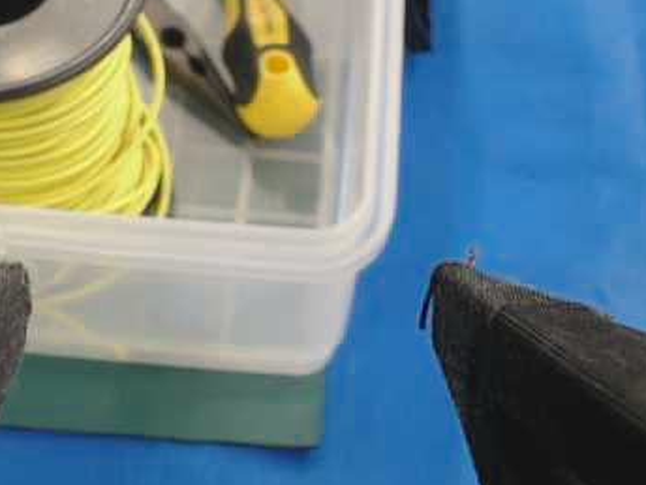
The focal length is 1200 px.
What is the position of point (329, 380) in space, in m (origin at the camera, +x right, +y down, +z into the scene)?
(0.002, 0.038, 0.333)

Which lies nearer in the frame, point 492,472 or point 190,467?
point 492,472

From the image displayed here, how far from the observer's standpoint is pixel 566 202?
0.374 metres

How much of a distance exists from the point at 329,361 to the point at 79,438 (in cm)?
7.1

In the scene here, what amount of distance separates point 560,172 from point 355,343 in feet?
0.300

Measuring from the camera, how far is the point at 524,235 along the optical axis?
365 millimetres

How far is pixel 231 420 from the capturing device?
1.055 ft

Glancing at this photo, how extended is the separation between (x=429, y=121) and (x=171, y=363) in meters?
0.121

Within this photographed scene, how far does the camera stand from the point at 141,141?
1.100ft

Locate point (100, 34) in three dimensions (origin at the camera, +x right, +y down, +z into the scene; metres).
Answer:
(-0.053, -0.050, 0.284)

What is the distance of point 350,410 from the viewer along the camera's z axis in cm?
32.8

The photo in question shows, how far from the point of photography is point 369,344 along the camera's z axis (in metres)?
0.340

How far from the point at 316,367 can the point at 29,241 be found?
94 mm

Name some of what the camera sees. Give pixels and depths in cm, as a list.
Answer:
- box end wall [199, 299]: 29.0 cm

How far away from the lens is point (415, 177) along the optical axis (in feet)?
1.231

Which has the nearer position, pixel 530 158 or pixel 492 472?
pixel 492 472

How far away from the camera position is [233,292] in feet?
0.937

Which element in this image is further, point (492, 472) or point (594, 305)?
point (594, 305)
